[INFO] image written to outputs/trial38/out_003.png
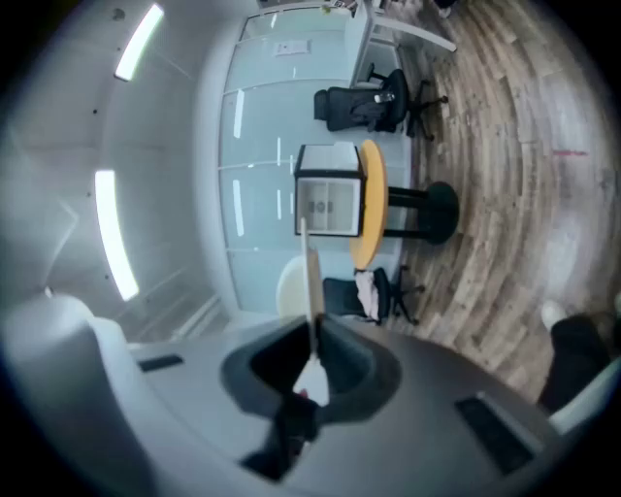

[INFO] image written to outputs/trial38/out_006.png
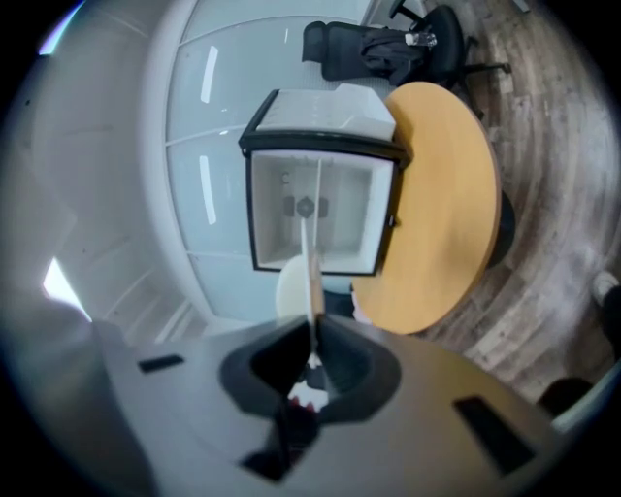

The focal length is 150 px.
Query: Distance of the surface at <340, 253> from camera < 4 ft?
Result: yes
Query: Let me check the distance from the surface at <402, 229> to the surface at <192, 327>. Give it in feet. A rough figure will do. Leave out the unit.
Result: 9
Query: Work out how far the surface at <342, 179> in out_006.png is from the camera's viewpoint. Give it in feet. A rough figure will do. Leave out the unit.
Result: 2
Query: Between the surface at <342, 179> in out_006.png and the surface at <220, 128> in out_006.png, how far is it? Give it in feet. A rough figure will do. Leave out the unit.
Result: 3
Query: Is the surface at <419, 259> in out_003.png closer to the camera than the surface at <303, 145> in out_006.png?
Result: no
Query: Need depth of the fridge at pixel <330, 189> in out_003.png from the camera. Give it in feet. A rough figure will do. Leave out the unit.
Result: 4
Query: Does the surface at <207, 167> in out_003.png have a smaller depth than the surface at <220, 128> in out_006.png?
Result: no
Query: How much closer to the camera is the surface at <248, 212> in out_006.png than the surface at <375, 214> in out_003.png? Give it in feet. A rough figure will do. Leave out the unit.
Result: 1
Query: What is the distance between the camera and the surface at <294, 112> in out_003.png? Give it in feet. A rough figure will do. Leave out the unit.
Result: 4
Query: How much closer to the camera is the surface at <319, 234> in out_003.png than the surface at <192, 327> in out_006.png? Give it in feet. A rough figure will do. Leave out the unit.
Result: 2
